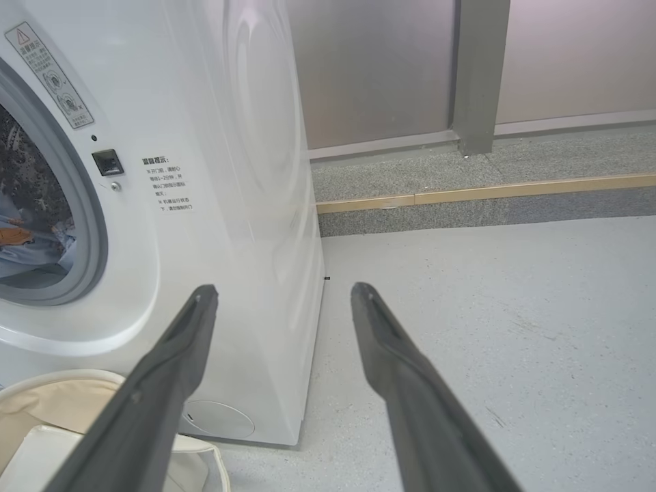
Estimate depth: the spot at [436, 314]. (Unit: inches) 29.0
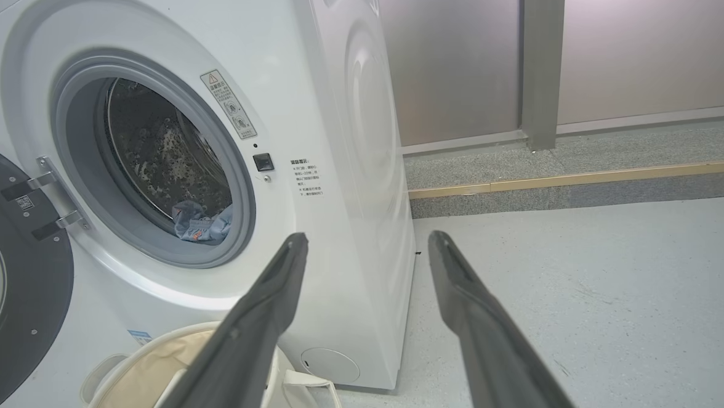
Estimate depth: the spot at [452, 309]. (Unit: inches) 3.4
